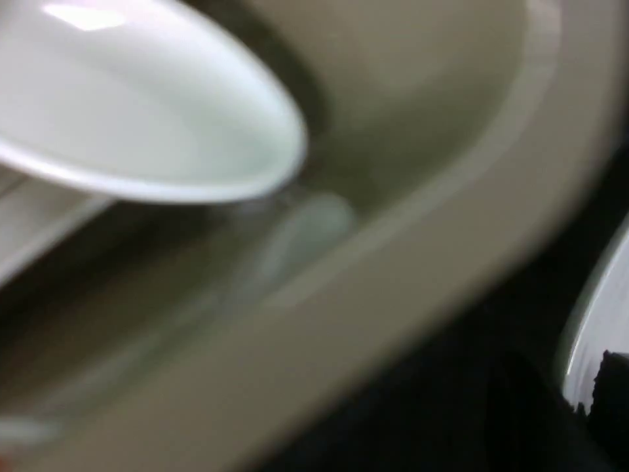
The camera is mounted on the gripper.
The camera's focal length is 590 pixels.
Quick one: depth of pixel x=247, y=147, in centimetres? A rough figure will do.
It's about 9 centimetres away.
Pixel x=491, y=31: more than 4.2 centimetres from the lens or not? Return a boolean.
true
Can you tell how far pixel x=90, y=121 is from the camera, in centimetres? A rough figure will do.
Depth: 8 centimetres.
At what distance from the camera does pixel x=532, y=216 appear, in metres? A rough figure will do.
About 0.06 metres from the camera.
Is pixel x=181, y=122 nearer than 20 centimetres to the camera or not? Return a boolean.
true
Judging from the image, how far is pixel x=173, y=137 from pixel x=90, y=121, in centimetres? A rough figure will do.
Just about 1 centimetre.
